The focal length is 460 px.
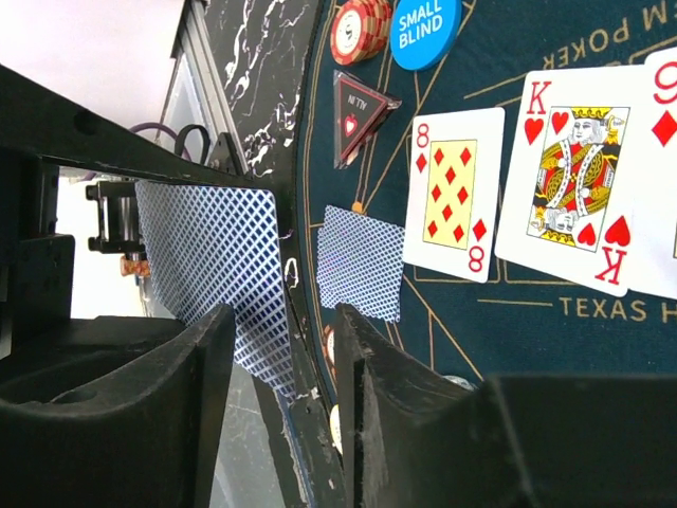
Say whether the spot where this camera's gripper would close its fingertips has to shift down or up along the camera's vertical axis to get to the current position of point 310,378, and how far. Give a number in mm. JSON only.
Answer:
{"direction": "down", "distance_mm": 92}

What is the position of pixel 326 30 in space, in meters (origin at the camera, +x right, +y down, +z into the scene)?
(-0.010, -0.170, 0.348)

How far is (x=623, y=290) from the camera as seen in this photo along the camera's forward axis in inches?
7.47

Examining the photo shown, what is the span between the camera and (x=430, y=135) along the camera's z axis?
0.269 metres

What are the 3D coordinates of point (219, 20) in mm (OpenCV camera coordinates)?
(-141, -276, 533)

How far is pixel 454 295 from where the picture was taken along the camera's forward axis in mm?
262

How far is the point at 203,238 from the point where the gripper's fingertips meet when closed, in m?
0.043

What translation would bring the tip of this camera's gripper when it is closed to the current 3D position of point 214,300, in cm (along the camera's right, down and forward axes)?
(-2.8, -0.2, 2.0)

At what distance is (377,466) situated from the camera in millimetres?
66

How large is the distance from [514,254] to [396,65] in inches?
5.57

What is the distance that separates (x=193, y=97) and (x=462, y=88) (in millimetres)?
462

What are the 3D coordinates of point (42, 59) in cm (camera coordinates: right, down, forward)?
(-39.5, -25.9, 58.2)

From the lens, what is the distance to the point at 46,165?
7.10 inches

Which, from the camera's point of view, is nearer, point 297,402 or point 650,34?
point 650,34

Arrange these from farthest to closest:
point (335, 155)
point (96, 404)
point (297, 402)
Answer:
1. point (297, 402)
2. point (335, 155)
3. point (96, 404)

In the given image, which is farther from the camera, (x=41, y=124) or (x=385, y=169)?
(x=385, y=169)

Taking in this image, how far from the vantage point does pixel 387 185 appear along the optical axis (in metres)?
0.302

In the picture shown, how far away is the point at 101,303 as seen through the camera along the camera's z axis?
908mm

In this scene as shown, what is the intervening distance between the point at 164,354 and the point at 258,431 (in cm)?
43.8

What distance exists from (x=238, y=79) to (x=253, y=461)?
426mm

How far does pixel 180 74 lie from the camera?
65.3 centimetres

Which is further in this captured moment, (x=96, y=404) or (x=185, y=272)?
(x=185, y=272)

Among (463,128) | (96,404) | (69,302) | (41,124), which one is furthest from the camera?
(463,128)

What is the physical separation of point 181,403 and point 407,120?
24.1 cm

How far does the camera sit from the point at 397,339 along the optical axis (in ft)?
0.988

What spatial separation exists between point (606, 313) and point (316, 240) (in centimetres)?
22.2

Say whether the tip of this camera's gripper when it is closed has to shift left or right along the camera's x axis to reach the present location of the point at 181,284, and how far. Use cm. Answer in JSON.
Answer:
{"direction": "left", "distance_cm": 4.7}
